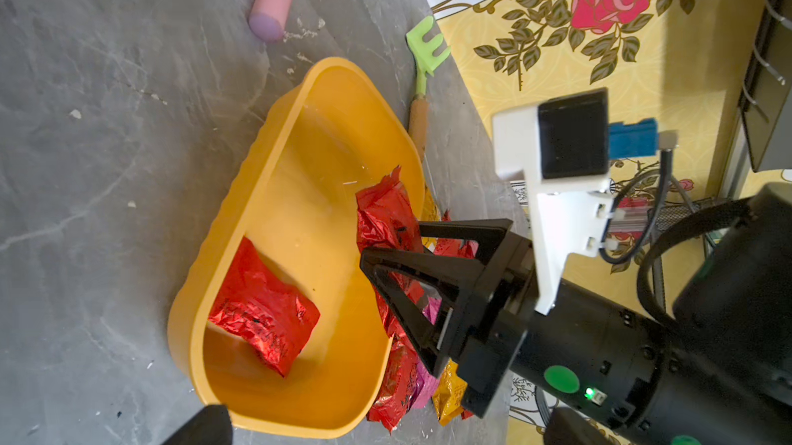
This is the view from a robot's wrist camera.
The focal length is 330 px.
- fingers to the wooden handle at <421, 106> forward along the tool axis: 39.8cm
- gripper aim correction toward the wooden handle at <421, 106>: 5.3cm right, then 3.3cm up
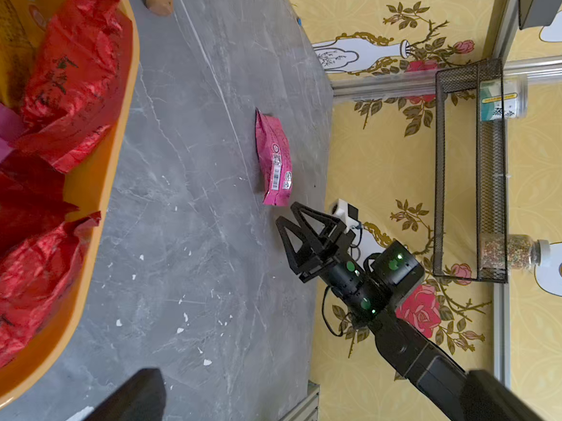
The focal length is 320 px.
- fingers to the red tea bag at <2, 313> forward along the tool axis: 4.1cm
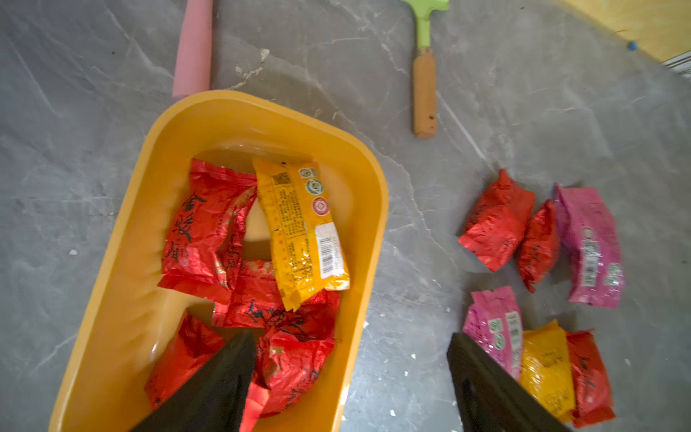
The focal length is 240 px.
- fingers to the wooden handle at <423, 66> forward along the tool axis: 22.6cm
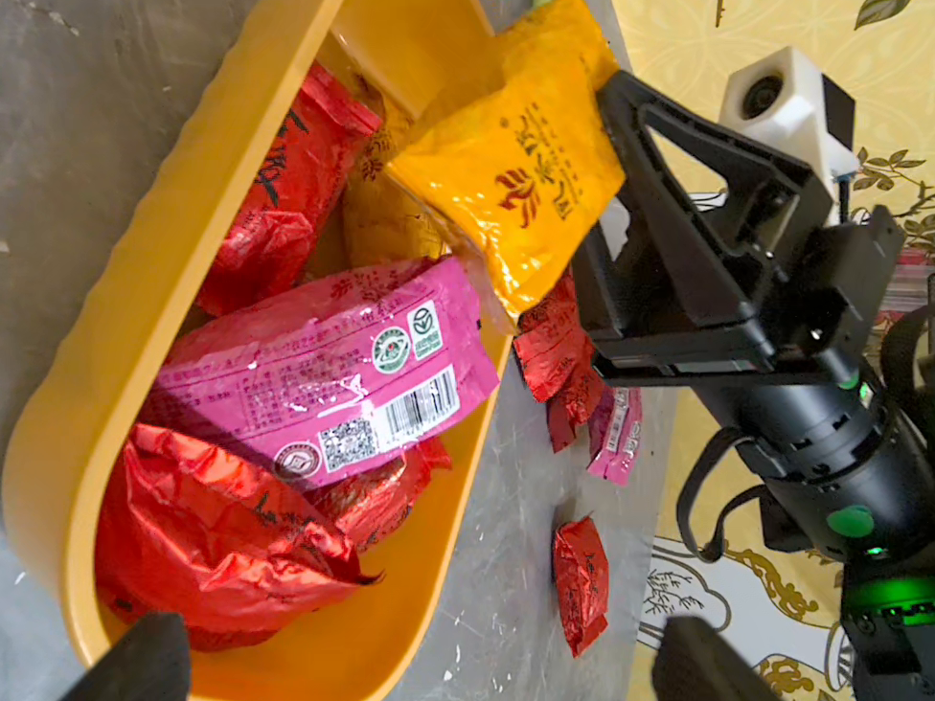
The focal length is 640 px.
- fingers to the red sachet at <268, 243> forward along the tool axis: 13.4cm
